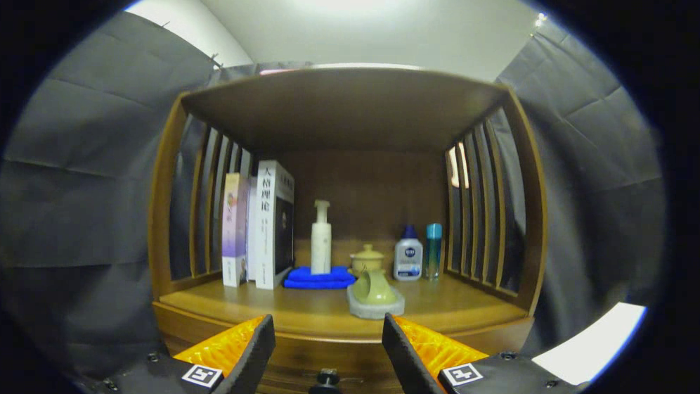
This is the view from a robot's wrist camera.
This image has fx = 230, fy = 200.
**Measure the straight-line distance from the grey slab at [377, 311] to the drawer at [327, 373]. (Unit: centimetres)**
10.7 cm.

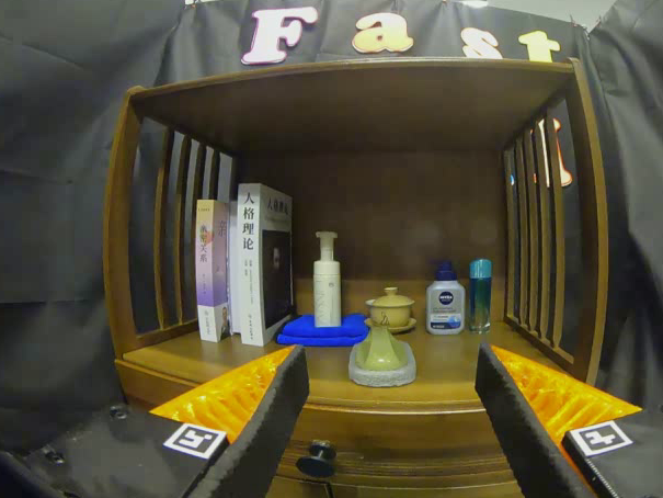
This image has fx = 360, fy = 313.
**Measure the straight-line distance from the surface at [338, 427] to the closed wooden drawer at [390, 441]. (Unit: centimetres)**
5.4 cm.

